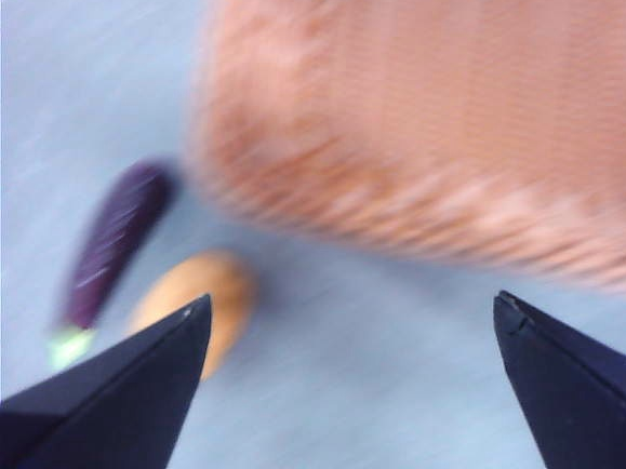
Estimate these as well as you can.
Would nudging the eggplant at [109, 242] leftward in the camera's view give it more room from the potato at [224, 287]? yes
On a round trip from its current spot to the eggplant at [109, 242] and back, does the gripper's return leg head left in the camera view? no
